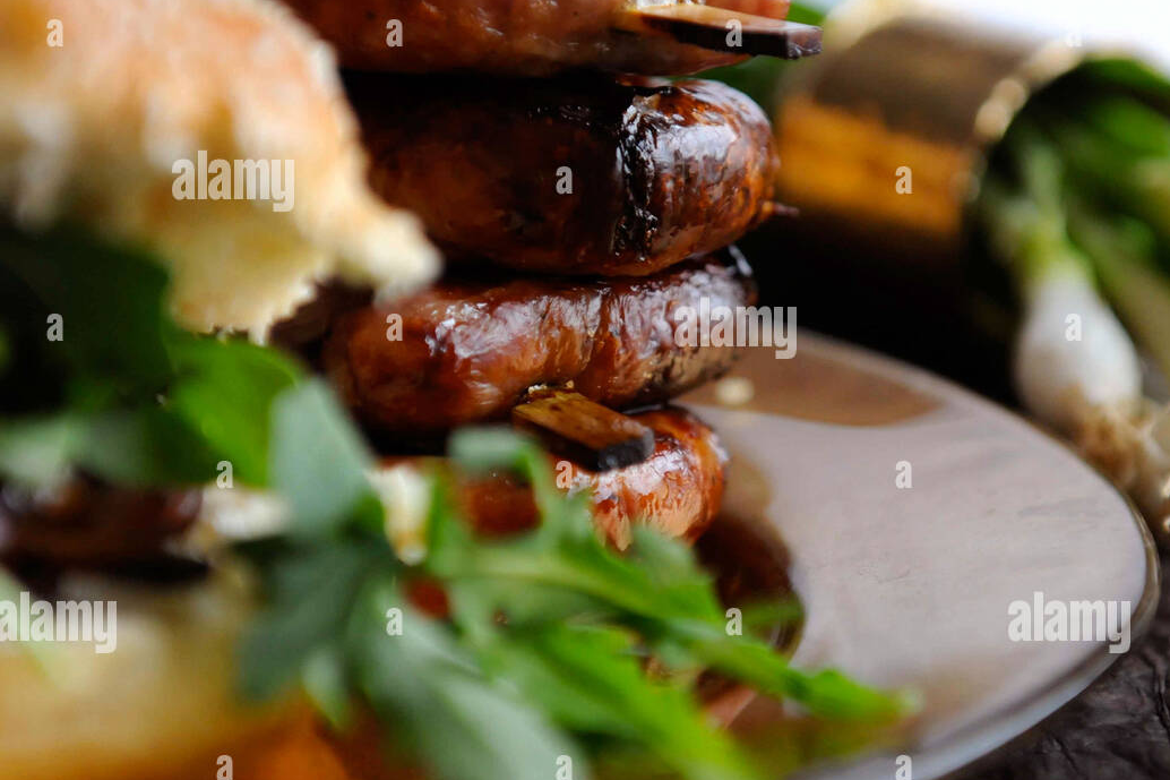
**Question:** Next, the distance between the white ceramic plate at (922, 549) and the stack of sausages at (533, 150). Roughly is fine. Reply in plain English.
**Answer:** Somewhere around 0.07m.

